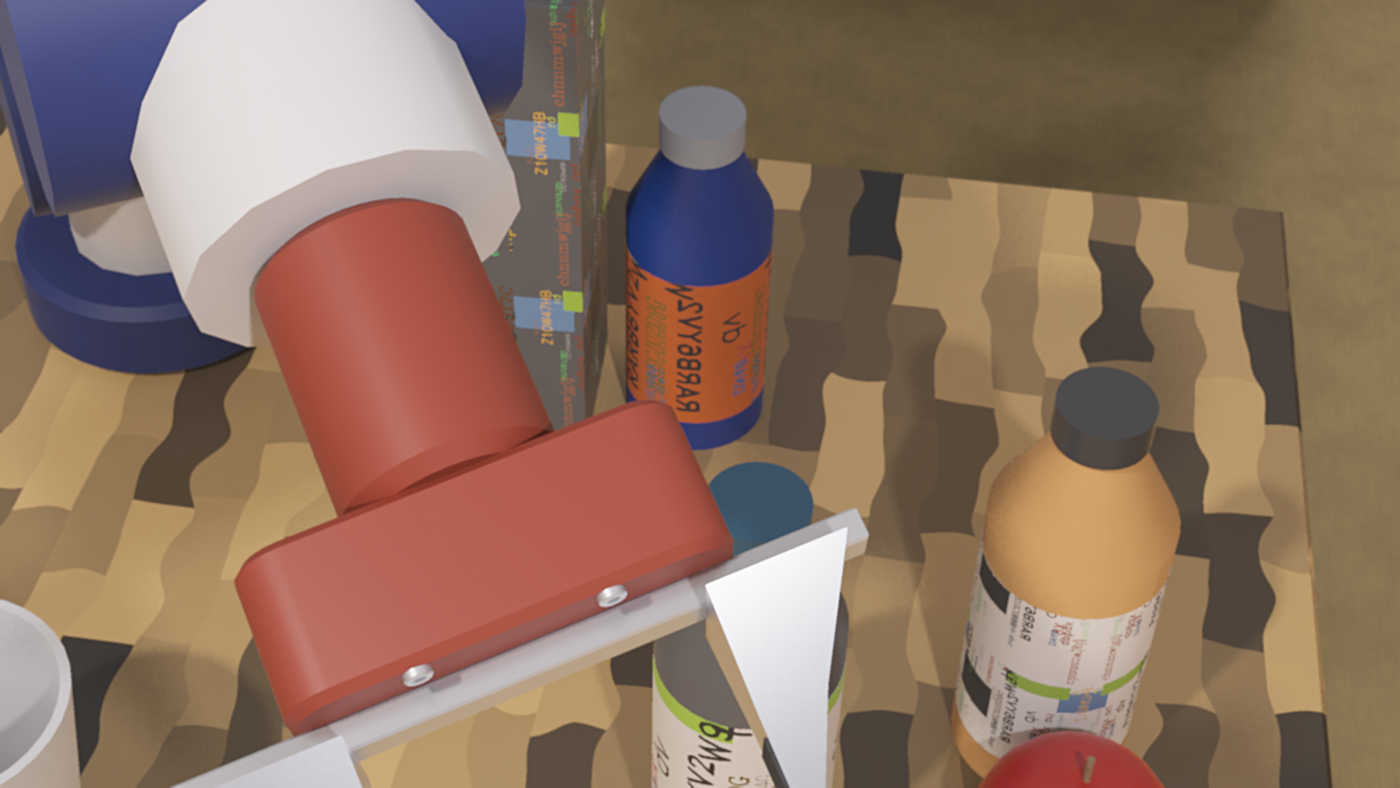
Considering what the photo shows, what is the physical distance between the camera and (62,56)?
380mm

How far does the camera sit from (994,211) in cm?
94.6

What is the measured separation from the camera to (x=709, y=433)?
836 mm

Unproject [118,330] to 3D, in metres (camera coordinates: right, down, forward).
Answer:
(-0.222, -0.024, 0.843)

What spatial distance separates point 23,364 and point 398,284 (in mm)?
536

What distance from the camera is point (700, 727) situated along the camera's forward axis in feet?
2.08

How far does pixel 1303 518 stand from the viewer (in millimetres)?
824

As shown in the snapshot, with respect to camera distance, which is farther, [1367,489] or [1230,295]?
[1367,489]

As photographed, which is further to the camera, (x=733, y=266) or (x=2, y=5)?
(x=733, y=266)

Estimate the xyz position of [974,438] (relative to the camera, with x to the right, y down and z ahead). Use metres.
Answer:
(0.106, 0.017, 0.849)

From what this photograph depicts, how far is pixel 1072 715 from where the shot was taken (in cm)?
69.9

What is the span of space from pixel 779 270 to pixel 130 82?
21.50 inches

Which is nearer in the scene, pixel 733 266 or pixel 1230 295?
pixel 733 266

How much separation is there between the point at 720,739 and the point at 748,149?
1.34 m

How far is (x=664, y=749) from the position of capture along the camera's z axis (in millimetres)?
661

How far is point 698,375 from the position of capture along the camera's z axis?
81.3cm

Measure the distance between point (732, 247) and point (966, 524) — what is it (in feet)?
0.46

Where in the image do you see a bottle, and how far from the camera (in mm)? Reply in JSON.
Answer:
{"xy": [699, 271], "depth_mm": 777}
